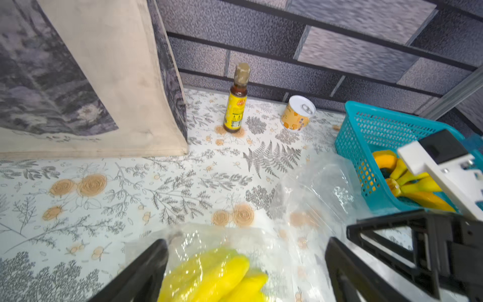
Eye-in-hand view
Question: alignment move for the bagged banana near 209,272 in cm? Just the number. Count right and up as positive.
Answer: -4.2, -12.7

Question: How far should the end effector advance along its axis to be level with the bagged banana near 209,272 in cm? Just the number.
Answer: 5.8

